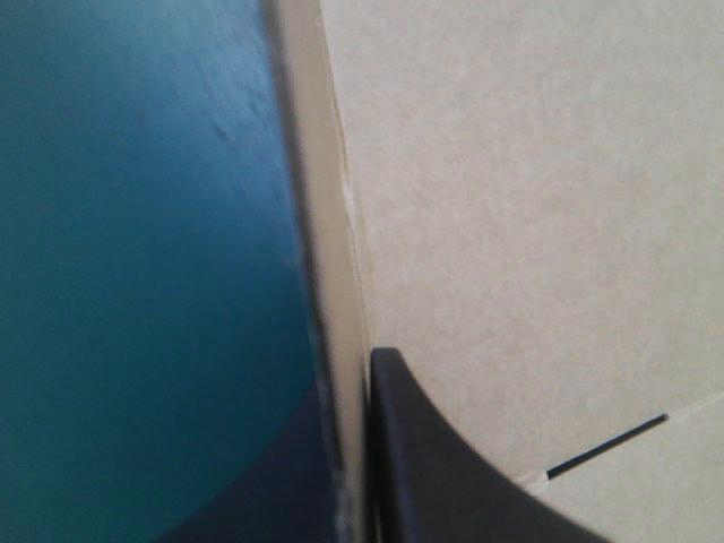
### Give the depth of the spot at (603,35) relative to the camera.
240 mm

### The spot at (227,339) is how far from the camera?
238 mm

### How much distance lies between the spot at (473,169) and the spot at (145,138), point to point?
140 mm

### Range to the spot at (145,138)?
237 mm

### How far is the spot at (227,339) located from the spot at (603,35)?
205 mm

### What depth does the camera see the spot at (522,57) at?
241 mm

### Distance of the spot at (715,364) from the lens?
239 mm

